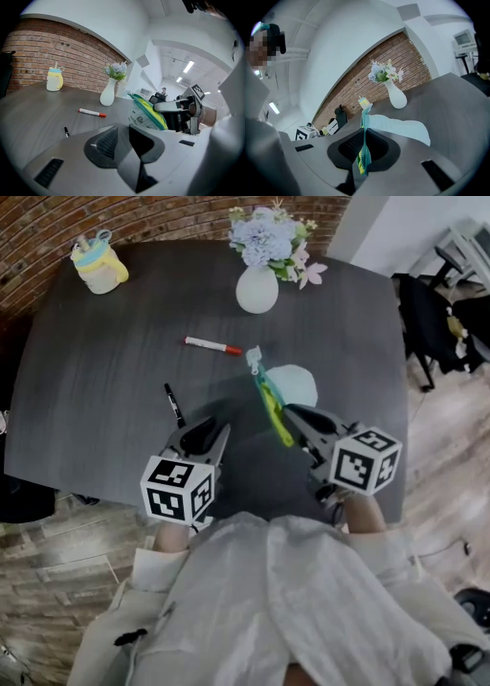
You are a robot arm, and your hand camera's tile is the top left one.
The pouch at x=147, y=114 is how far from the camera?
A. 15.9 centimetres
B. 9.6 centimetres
A

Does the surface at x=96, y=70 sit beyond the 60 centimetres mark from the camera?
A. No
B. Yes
B

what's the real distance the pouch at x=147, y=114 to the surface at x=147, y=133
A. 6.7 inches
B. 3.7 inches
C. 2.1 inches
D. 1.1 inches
B

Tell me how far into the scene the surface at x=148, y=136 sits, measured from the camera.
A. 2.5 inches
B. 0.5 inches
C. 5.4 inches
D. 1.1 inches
A

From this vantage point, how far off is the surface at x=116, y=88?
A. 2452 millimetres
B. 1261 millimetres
B

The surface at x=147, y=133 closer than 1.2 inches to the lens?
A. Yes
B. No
B

